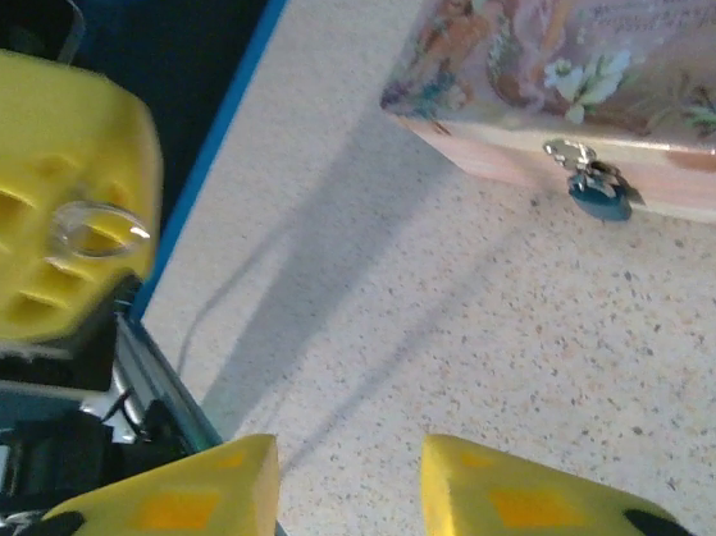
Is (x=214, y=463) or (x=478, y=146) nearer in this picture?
(x=214, y=463)

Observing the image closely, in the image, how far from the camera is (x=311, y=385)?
1.274 ft

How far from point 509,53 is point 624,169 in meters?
0.08

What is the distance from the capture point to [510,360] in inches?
11.14

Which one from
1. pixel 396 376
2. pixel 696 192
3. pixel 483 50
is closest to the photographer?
pixel 696 192

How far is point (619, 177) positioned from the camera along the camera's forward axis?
221 millimetres

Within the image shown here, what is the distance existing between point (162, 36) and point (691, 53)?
63.0 cm

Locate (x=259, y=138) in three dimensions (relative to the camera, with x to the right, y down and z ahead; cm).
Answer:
(-11.4, -14.9, 57.6)

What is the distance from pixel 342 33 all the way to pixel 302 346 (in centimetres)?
32.5

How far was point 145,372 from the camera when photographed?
1.953 ft

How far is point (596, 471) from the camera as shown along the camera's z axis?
23.7cm

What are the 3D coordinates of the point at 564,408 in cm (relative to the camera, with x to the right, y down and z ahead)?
(10.4, 7.1, 25.6)

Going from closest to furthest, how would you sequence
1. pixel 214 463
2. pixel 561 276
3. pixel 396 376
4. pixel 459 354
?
pixel 214 463, pixel 561 276, pixel 459 354, pixel 396 376

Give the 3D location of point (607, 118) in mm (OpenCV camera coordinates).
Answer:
(96, -58, 195)

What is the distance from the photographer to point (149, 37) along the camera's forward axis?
629 millimetres

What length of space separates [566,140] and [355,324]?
0.21 meters

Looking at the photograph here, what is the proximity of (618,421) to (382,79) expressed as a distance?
332 mm

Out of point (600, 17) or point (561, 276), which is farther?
point (561, 276)

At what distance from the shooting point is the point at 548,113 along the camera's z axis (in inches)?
8.42

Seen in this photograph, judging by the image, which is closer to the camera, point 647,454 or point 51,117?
point 51,117

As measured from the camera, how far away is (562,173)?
0.25 metres

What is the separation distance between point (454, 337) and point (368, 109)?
23.2 centimetres

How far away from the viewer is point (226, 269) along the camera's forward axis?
21.16 inches
